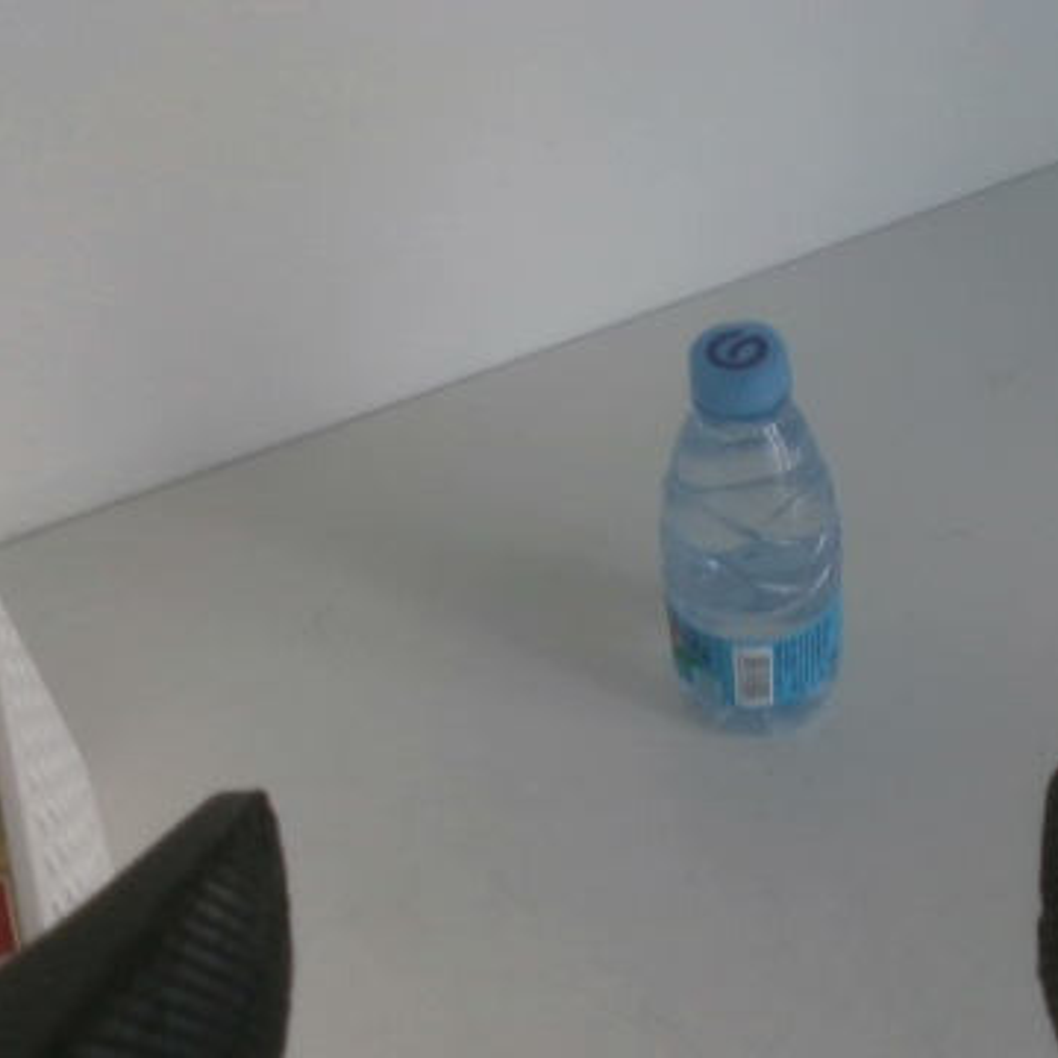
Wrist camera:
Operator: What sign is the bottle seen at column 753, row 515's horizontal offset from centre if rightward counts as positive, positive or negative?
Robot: positive
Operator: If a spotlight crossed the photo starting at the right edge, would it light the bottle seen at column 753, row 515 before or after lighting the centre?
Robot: before
